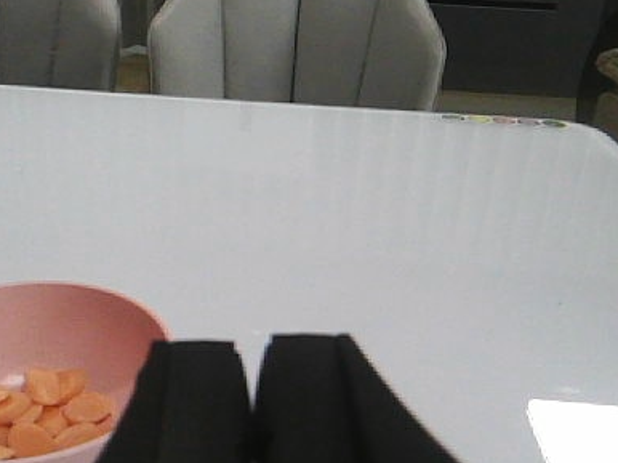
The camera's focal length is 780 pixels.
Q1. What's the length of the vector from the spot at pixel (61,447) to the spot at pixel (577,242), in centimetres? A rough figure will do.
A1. About 42cm, straight-line.

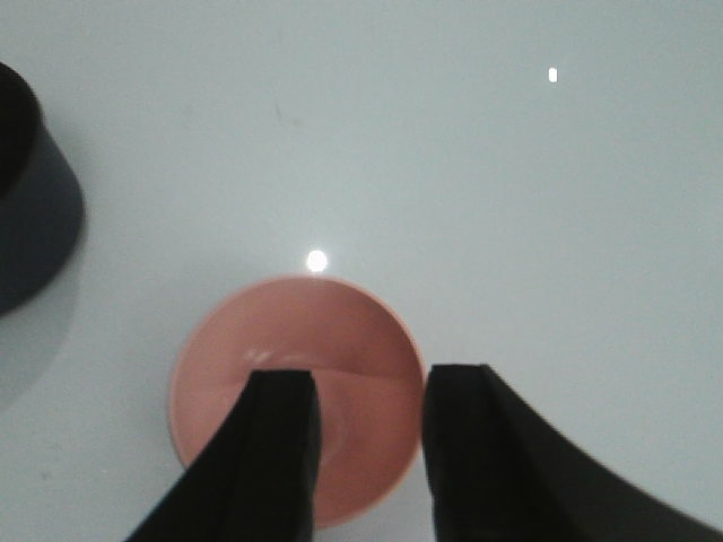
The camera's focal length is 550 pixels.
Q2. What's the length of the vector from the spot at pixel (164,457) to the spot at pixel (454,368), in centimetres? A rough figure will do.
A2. About 26cm, straight-line.

